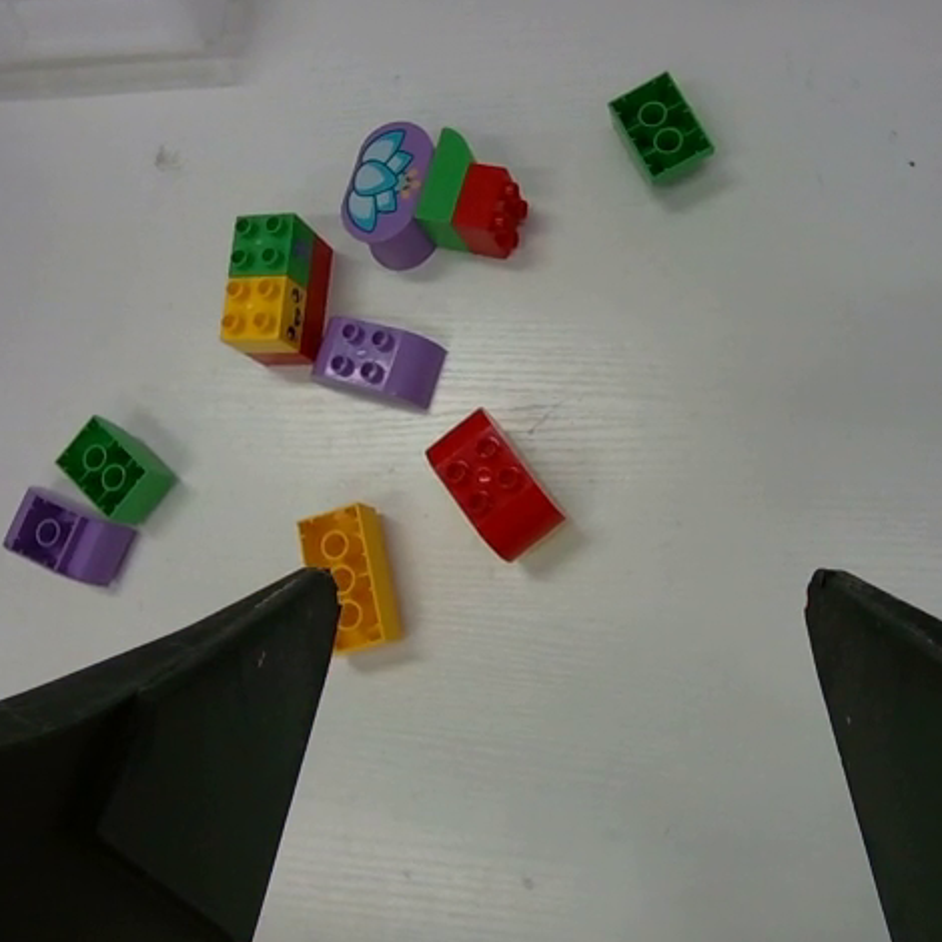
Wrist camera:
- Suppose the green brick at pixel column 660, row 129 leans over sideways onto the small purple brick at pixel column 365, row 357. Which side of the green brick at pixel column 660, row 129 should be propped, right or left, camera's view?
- left
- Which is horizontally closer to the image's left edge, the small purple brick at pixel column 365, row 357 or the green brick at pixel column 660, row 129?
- the small purple brick
